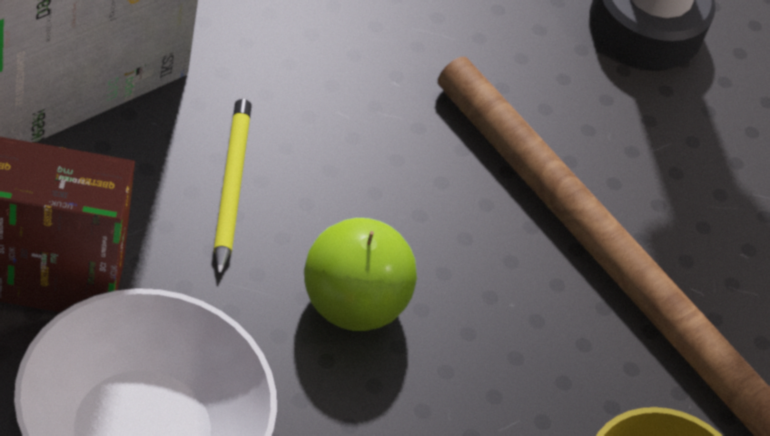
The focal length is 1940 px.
Along the camera's viewing axis, the spot at pixel (192, 1) is 113 centimetres out.
Along the camera's viewing axis, the spot at pixel (245, 98) is 118 centimetres out.
Along the camera's viewing axis, the pen located at (231, 182) is 113 centimetres out.
Along the camera's viewing axis, the spot at pixel (755, 372) is 109 centimetres out.
Along the camera's viewing axis, the spot at pixel (745, 375) is 109 centimetres out.
Along the camera's viewing axis, the spot at pixel (624, 250) is 113 centimetres out.
A string stretched from the pen located at (231, 182) to the spot at pixel (755, 372) would measure 32 centimetres.
